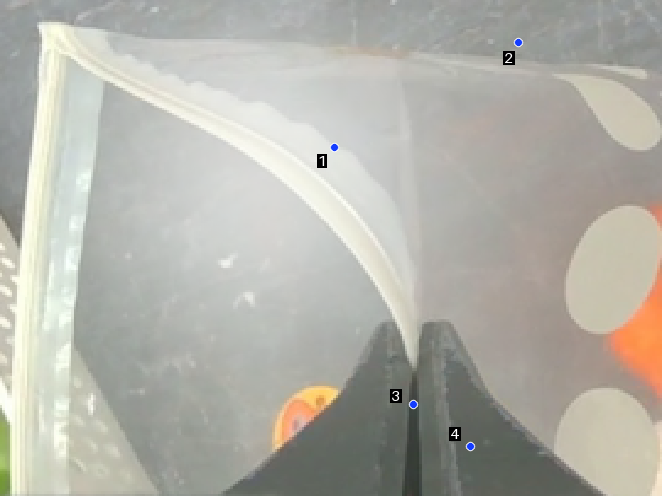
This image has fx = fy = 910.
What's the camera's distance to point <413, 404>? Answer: 11 centimetres.
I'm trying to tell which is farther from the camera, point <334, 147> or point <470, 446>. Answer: Point <334, 147>.
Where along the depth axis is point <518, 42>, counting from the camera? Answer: 41 centimetres.
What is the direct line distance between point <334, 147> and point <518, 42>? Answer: 29 centimetres.
